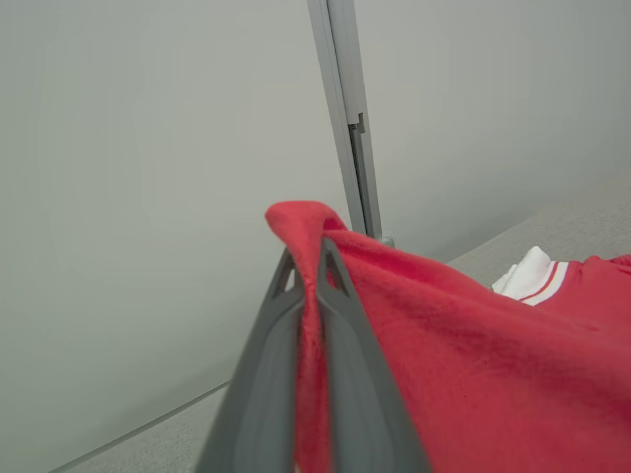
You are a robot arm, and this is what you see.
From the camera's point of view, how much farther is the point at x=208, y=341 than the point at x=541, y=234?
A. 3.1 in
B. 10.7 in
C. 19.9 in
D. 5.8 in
D
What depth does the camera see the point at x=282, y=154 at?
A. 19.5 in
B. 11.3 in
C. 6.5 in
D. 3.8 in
A
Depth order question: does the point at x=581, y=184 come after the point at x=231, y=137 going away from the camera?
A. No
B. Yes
B
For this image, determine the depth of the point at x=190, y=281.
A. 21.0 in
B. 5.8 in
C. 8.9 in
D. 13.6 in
A
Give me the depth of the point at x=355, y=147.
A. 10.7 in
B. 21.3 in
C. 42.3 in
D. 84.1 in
B
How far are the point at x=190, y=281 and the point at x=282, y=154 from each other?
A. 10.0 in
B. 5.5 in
A
